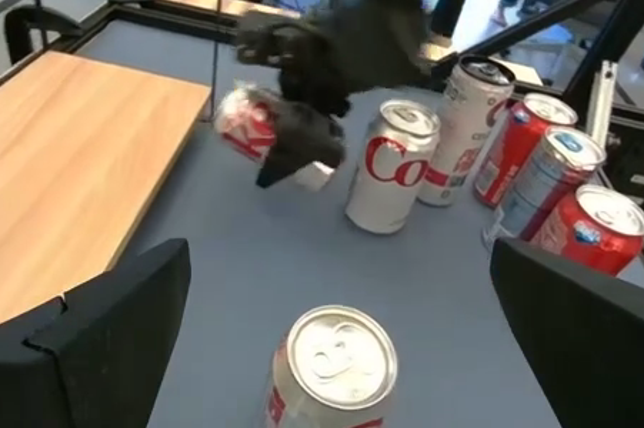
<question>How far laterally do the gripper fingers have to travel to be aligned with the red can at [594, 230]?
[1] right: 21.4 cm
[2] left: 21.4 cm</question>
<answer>[1] right: 21.4 cm</answer>
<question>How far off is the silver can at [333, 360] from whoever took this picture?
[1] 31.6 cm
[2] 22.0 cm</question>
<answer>[2] 22.0 cm</answer>
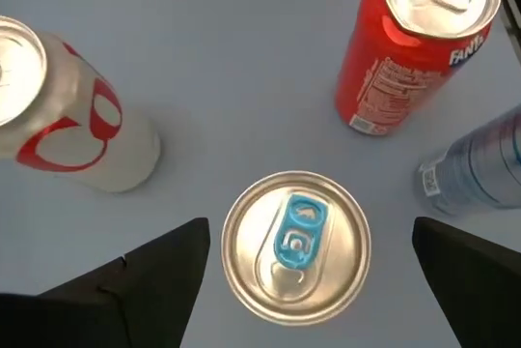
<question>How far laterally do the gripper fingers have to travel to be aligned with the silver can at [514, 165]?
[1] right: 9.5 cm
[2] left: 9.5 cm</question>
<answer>[1] right: 9.5 cm</answer>
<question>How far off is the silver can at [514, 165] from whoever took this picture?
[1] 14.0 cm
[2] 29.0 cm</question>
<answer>[1] 14.0 cm</answer>
